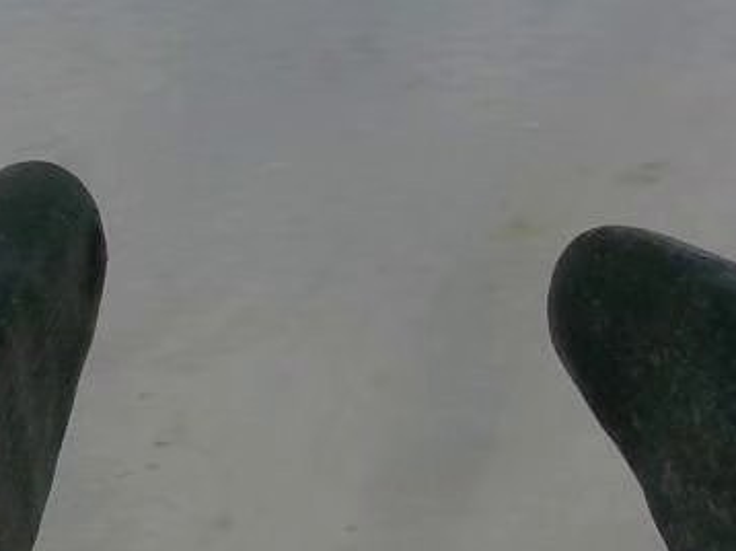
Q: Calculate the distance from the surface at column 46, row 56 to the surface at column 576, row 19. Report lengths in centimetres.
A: About 23.9 centimetres apart.
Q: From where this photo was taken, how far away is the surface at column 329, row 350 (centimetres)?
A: About 46.2 centimetres.
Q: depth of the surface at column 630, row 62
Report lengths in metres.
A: Roughly 0.415 metres.
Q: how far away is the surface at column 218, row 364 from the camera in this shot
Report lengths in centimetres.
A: Depth: 43.9 centimetres.
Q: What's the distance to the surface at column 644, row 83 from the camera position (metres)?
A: Approximately 0.426 metres.
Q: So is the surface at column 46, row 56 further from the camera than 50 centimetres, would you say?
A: no
